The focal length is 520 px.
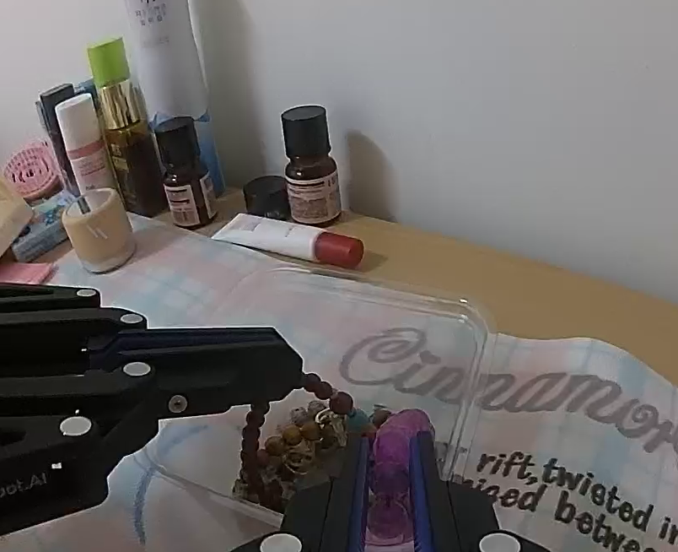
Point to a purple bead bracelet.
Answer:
[399,457]

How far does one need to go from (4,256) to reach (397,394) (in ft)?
1.18

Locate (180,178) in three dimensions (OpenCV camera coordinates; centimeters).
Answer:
(-12.0, -7.5, 37.7)

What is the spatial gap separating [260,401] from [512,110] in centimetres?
23.9

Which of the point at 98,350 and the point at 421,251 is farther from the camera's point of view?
the point at 421,251

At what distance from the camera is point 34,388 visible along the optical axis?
10.3 centimetres

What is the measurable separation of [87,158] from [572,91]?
369 millimetres

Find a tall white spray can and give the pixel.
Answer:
(161, 18)

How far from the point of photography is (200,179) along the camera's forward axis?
1.251 ft

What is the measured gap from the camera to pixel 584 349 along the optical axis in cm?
22.6

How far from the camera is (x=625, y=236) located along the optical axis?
11.37 inches

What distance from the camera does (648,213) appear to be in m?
0.27

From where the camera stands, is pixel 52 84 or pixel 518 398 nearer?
pixel 518 398

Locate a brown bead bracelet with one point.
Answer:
(308, 433)

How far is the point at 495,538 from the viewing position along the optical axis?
7.4cm

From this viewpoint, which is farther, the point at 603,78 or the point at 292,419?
the point at 603,78

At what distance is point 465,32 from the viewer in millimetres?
284

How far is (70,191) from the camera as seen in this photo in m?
0.44

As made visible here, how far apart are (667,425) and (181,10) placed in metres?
0.41

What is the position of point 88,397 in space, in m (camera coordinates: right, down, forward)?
(-0.057, 0.026, 0.106)
